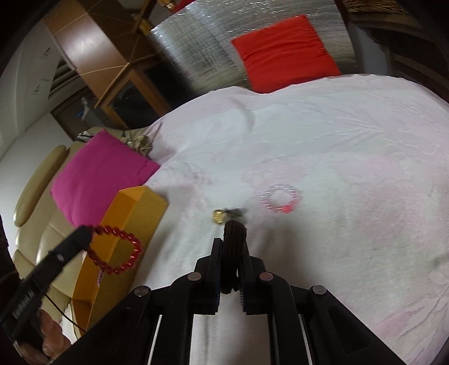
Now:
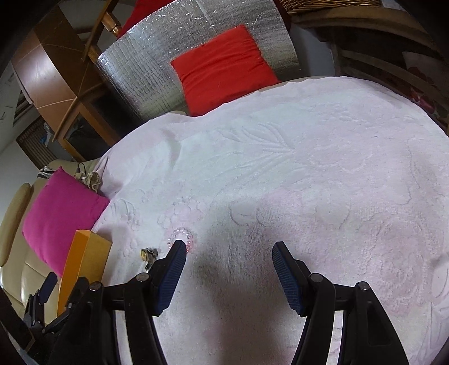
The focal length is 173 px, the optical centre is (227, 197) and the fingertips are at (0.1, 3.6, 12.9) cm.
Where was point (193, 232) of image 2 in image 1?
[296, 189]
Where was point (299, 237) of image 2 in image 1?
[404, 199]
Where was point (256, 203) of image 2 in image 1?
[364, 166]
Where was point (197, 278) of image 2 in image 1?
[306, 238]
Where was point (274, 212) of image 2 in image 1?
[380, 175]
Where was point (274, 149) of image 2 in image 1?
[364, 125]
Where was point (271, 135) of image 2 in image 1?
[356, 113]
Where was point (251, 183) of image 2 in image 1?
[354, 148]
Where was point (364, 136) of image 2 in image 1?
[431, 130]
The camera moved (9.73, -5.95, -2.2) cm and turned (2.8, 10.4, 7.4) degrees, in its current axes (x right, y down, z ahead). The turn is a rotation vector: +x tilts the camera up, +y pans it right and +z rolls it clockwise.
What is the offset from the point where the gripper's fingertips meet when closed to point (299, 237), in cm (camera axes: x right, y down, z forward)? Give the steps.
Match in image 1: (404, 199)
Lens distortion: too large to triangulate
Estimated depth ≈ 17.2 cm
Right of the camera ≈ 7.8 cm
Down from the camera ≈ 4.3 cm
From the fingertips = (right, down, depth) - fingertips = (7.8, 4.3, 17.2) - (0.1, 3.6, 12.9) = (7.7, 0.7, 4.3) cm
Between the fingers? no
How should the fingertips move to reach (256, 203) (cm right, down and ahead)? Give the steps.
Match in image 1: (364, 166)
Lens distortion: too large to triangulate
Estimated depth ≈ 22.0 cm
Right of the camera = (x - centre x) · depth / focal length = (256 - 227) · 22.0 / 173 = 3.7 cm
Down from the camera = (y - centre y) · depth / focal length = (203 - 197) · 22.0 / 173 = 0.8 cm
From the fingertips = (right, down, depth) - fingertips = (3.7, 0.8, 22.0) - (0.1, 3.6, 12.9) = (3.6, -2.8, 9.1) cm
Between the fingers? no
